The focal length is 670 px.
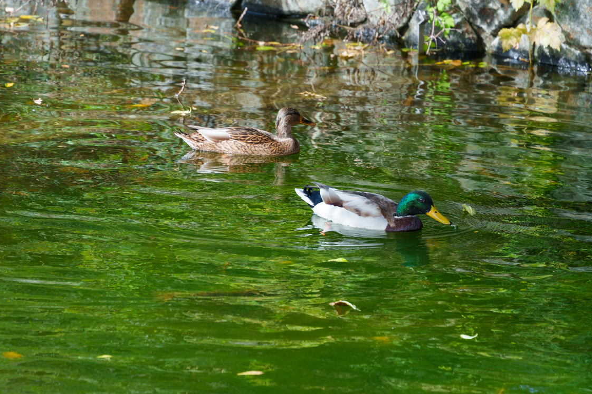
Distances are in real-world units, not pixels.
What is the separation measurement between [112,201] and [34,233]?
776 mm

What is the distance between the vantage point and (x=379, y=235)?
5.48m

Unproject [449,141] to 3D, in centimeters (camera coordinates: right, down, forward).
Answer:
(177, -64, 770)

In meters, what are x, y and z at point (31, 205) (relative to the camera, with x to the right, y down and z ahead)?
(-2.12, 0.07, 5.39)

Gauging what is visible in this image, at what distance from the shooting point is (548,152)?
7.45 meters

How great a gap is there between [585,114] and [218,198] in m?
5.82

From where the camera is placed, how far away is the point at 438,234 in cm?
553

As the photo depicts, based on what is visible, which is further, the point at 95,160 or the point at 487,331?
the point at 95,160

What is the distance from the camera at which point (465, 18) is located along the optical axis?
13.2 m

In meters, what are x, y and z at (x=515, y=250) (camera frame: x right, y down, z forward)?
(1.68, 0.41, 5.09)

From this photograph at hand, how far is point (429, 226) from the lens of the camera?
18.9ft

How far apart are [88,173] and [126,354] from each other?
2.99 m

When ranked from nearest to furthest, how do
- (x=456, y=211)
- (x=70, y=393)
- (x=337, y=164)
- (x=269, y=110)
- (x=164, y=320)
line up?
(x=70, y=393) → (x=164, y=320) → (x=456, y=211) → (x=337, y=164) → (x=269, y=110)

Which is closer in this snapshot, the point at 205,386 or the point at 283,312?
the point at 205,386

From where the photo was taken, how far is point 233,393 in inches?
130

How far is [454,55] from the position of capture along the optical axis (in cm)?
1305

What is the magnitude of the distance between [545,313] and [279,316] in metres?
1.68

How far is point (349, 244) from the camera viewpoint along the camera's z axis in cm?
519

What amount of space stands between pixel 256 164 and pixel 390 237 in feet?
7.36

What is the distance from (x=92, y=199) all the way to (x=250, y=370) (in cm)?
271

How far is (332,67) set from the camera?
11.6 m

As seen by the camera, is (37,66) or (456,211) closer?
(456,211)

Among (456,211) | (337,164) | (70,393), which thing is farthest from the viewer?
(337,164)
